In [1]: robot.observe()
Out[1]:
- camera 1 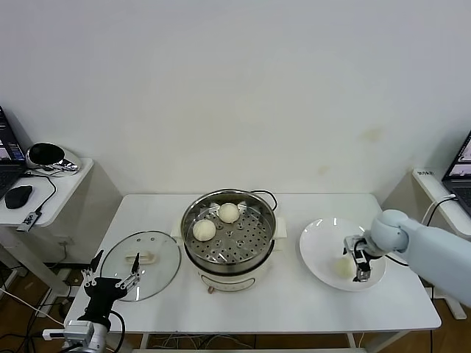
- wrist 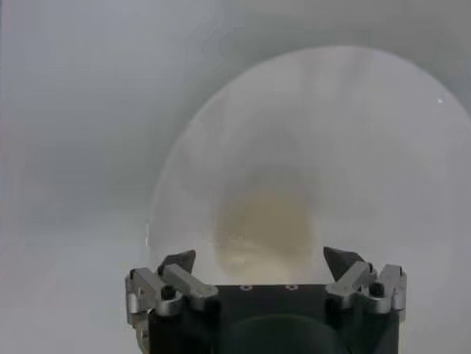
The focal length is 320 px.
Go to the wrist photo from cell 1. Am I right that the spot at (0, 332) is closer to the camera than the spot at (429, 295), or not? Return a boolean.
True
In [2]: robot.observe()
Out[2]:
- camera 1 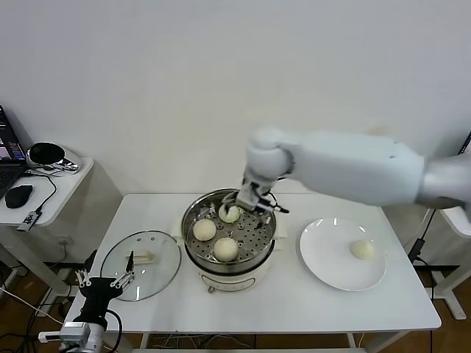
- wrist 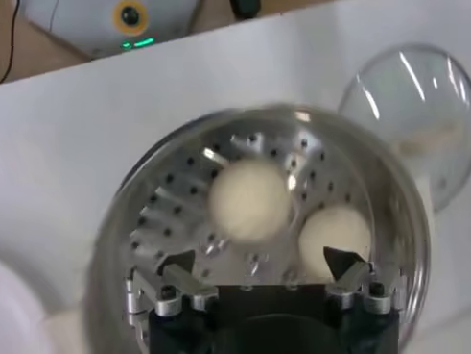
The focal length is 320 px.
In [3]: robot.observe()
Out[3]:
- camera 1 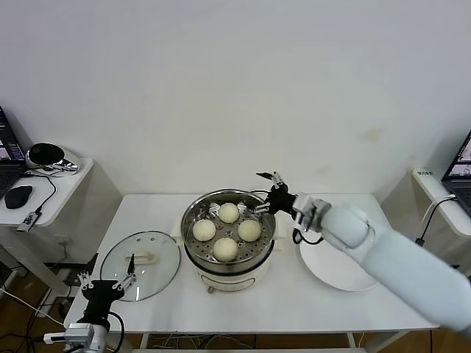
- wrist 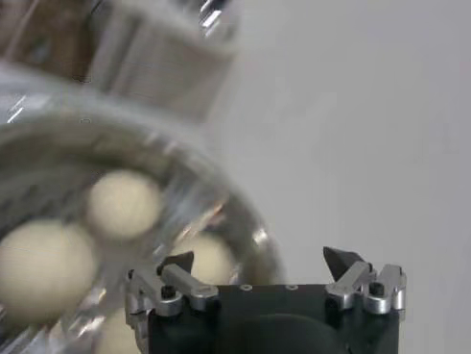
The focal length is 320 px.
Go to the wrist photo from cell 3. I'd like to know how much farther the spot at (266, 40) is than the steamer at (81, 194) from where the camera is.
The spot at (266, 40) is 41.2 centimetres farther back.
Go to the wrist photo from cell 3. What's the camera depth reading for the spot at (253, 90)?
Around 76.9 centimetres.
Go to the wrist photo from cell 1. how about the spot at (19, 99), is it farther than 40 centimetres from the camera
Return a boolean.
False
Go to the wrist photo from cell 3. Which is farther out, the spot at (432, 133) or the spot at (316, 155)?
My answer is the spot at (316, 155).
